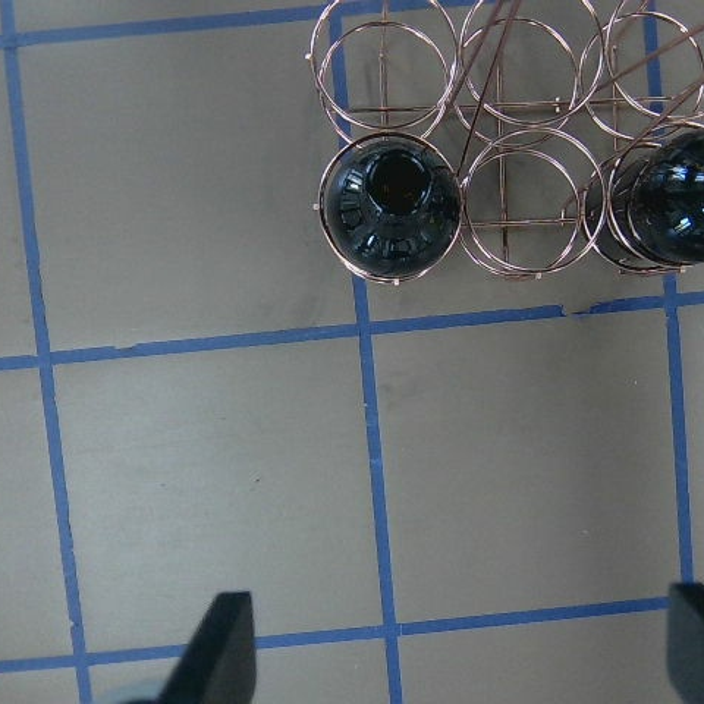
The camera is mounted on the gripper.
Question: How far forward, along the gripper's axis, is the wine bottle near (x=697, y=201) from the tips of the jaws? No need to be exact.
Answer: about 20 cm

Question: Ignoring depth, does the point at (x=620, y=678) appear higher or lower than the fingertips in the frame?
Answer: lower

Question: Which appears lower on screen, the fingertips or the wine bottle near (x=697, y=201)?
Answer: the fingertips

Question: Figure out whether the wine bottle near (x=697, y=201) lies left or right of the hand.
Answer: right

